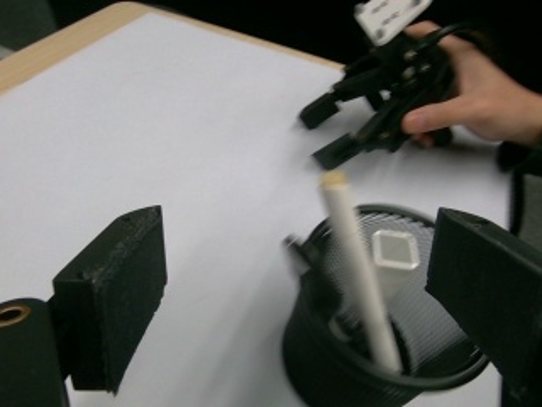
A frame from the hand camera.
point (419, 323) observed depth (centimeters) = 22
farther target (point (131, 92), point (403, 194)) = point (131, 92)
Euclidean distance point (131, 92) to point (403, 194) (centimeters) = 31
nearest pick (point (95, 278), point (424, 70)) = point (95, 278)
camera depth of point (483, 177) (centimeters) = 36
